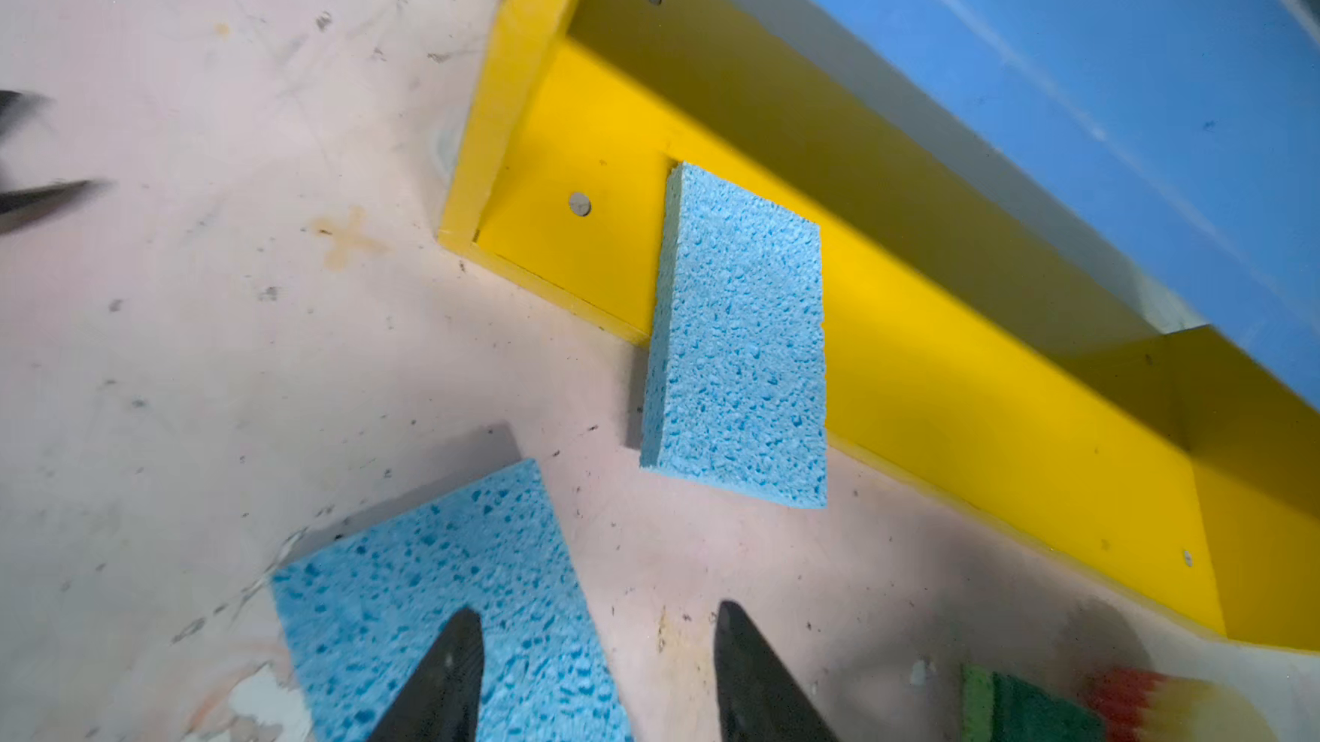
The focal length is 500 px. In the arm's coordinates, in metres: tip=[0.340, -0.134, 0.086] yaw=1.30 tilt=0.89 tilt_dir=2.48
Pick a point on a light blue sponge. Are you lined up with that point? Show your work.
Light blue sponge: pixel (399, 584)
Spot straight below the gripper: (496, 590)
Gap right in the picture ≈ -0.027 m
Gap up in the picture ≈ 0.003 m
Picture right, in the arm's axes = (cos(yaw), sin(yaw)) = (cos(1.30), sin(1.30)) = (0.267, 0.964)
Picture up, in the arm's axes = (-sin(yaw), cos(yaw)) = (-0.964, 0.267)
Move = gap right × picture right + gap up × picture up = -0.027 × (0.267, 0.964) + 0.003 × (-0.964, 0.267) = (-0.010, -0.025) m
New position = tip + move = (0.340, -0.134) + (-0.010, -0.025) = (0.330, -0.159) m
Distance to move = √((-0.010)² + (-0.025)²) = 0.027 m
Lined up (within 0.02 m)? 0.027 ≥ 0.02, so no
